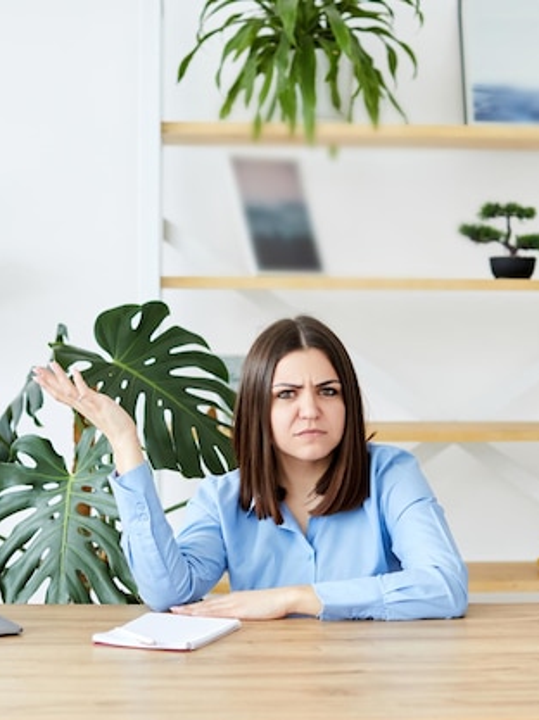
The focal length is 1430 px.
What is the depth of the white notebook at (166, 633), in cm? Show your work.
Edge pixels: (92, 641), (240, 622)
Real size ~ 19.1 cm
Size in the image = sqrt((240 - 92)**2 + (641 - 622)**2) = 149 px
Distance from the camera = focal length * real size / size in the image = 1430 * 19.1 / 149 = 183.3 cm
